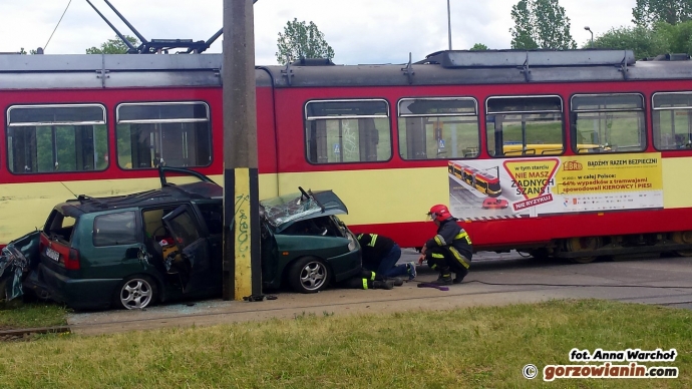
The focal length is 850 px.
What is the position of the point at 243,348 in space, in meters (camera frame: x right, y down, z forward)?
(-0.88, 1.33, 7.29)

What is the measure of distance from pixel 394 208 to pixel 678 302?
199 inches

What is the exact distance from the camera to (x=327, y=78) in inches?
538

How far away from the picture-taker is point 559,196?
47.6ft

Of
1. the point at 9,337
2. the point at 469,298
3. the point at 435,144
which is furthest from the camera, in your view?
the point at 435,144

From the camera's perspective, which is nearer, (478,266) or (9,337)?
(9,337)

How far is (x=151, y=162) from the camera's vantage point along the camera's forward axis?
13.0 m

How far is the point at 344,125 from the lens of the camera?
13.7 meters

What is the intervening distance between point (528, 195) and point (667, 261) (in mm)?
3075

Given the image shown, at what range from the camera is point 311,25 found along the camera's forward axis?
2648 inches

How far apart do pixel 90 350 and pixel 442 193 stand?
7.69 metres

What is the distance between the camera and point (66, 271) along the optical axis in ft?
34.2

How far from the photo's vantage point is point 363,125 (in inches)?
541

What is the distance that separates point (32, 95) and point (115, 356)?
660 cm

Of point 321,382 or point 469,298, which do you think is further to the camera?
point 469,298

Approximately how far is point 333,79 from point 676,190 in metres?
6.50

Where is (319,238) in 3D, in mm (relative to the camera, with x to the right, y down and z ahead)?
(-371, 609, 11812)

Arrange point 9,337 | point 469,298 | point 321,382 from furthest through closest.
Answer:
point 469,298, point 9,337, point 321,382

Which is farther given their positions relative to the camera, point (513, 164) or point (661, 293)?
point (513, 164)

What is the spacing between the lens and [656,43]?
172 feet

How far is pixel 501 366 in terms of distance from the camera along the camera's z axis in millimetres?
6566

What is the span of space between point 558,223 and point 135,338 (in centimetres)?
860

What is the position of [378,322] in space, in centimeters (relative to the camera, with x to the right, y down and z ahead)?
(33, 130, 859)
